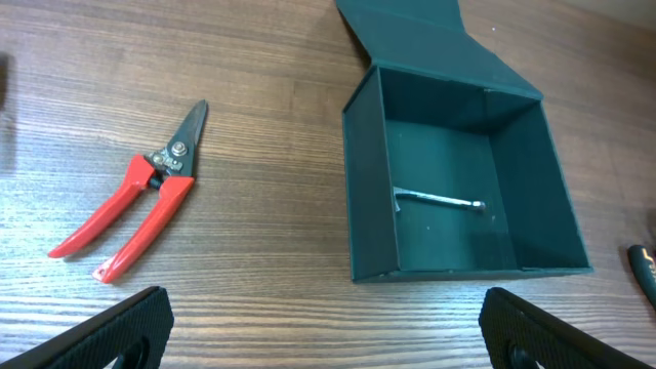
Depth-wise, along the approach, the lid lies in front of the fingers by 33 centimetres.
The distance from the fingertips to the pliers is 23 centimetres.
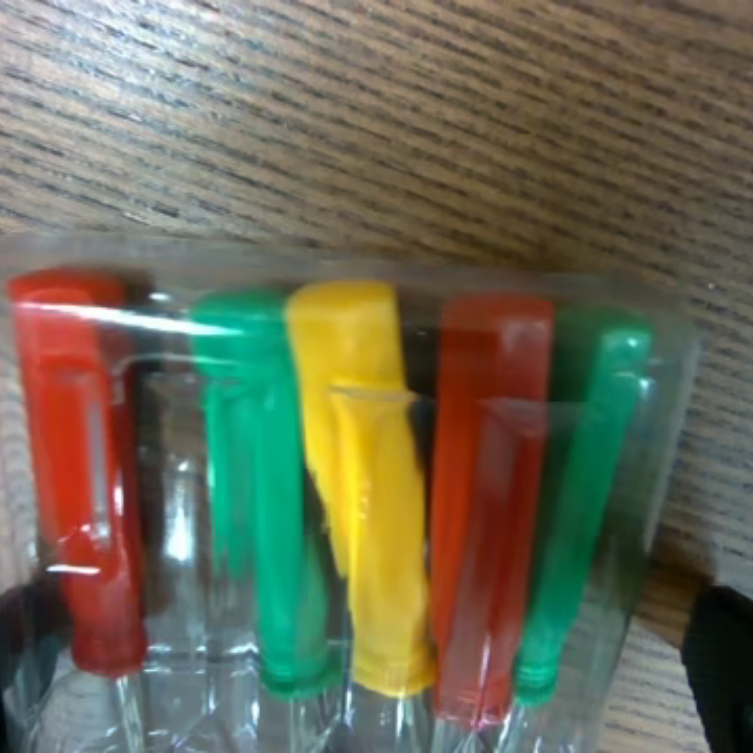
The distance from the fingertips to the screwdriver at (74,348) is 5 centimetres.
